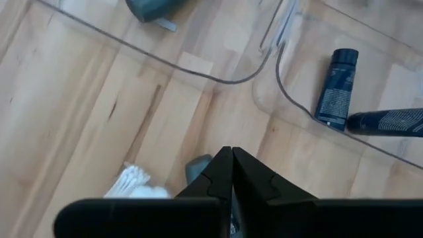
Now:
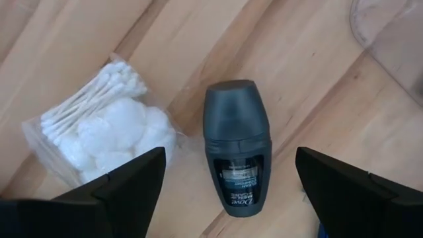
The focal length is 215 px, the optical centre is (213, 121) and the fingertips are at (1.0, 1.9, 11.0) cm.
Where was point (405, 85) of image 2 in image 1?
[303, 126]
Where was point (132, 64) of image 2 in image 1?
[138, 163]
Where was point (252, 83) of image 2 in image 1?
[209, 156]
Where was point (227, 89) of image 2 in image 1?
[197, 163]
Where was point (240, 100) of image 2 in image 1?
[205, 167]
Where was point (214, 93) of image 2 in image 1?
[190, 168]
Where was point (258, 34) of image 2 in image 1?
[207, 124]
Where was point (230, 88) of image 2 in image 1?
[198, 162]
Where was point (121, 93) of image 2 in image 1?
[136, 184]
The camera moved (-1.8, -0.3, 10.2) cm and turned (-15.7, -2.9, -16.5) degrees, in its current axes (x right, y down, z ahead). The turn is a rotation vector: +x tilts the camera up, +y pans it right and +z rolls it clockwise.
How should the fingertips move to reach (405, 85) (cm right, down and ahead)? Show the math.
In image 1: (303, 126)
Lens distortion: small
Without the rotation = (303, 126) rotated by (15.7, 2.9, 16.5) degrees = (321, 95)
Disparity in x = 321 - 405 = -84 px
Pixels from centre = 321 - 213 = 108 px
Depth = (focal length * move right - pixels from centre * move ahead) / disparity = (215 * (-1.8) - 108 * 10.2) / (-84) = (-387 - 1101.6) / (-84) = -1488.6 / (-84) = 17.7 cm
Right of the camera ≈ 16.1 cm
Down from the camera ≈ -3.0 cm
Offset = (right, down, depth) - fingertips = (16.1, -3.0, 17.7) - (1.0, 1.9, 11.0) = (15.1, -4.9, 6.7) cm
Between the fingers? no
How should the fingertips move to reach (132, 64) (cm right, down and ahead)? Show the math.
In image 1: (138, 163)
Lens distortion: small, but the parallax is too slight for a reliable depth
Depth by eye ≈ 15.8 cm
Right of the camera = (x - centre x) * depth / focal length = (132 - 213) * 15.8 / 215 = -6.0 cm
Down from the camera = (y - centre y) * depth / focal length = (64 - 121) * 15.8 / 215 = -4.2 cm
Offset = (right, down, depth) - fingertips = (-6.0, -4.2, 15.8) - (1.0, 1.9, 11.0) = (-7.0, -6.1, 4.8) cm
Between the fingers? no
